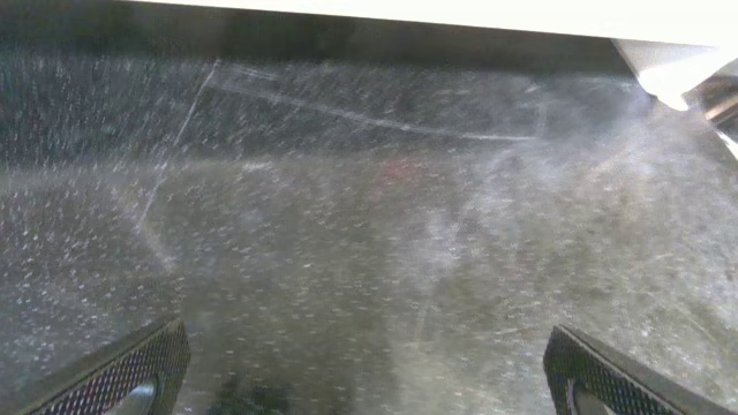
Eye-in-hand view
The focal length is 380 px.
proximity winner pixel (89, 128) vs pixel (581, 383): pixel (581, 383)
point-to-point distance pixel (663, 180)–pixel (706, 247) (centimeters): 6.7
camera-to-pixel (423, 99) distance (centimeters): 32.3
camera range to pixel (45, 306) (centimeters): 19.3
